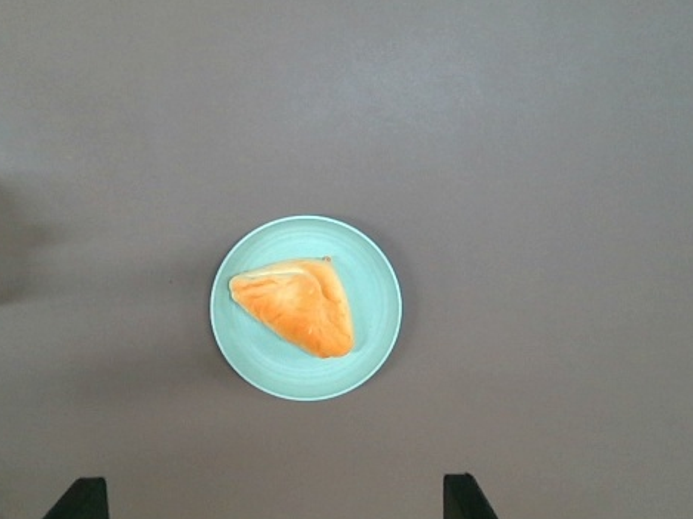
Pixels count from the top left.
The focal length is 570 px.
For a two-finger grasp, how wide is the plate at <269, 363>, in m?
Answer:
Just about 0.200 meters.
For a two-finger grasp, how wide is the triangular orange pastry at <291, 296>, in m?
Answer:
Just about 0.091 meters.
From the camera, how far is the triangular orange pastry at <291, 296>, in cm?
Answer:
Roughly 57.0 centimeters from the viewpoint.
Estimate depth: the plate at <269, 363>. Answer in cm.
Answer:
Roughly 61.7 centimeters.
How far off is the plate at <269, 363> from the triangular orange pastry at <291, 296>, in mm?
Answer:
It comes to 91 millimeters.
